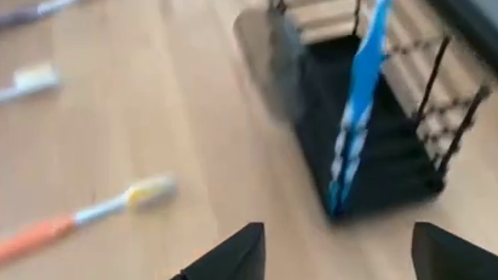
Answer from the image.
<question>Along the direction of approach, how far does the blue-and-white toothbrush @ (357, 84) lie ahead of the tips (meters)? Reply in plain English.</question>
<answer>Moving straight along its axis, the tool tip reaches the level of the blue-and-white toothbrush @ (357, 84) after 0.091 m.</answer>
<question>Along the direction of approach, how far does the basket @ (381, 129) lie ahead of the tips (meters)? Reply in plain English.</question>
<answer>Moving straight along its axis, the tool tip reaches the level of the basket @ (381, 129) after 0.170 m.</answer>
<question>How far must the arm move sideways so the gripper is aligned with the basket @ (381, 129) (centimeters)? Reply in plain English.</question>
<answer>The lateral move that lines the hand up with the basket @ (381, 129) is 4.0 cm to the right.</answer>
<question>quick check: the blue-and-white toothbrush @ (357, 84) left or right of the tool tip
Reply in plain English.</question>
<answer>With respect to the fingers, the blue-and-white toothbrush @ (357, 84) is located on the right.</answer>
